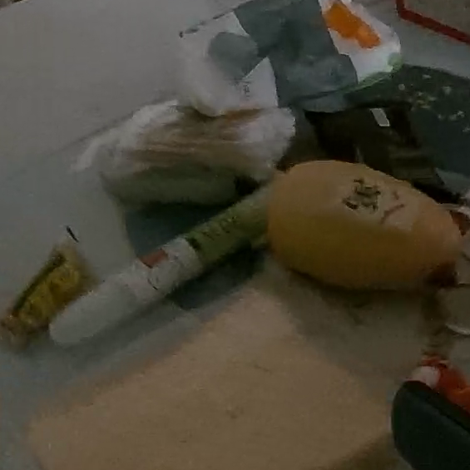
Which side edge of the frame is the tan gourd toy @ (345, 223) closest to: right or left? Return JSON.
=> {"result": "right"}
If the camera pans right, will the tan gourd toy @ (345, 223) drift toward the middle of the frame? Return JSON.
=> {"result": "yes"}
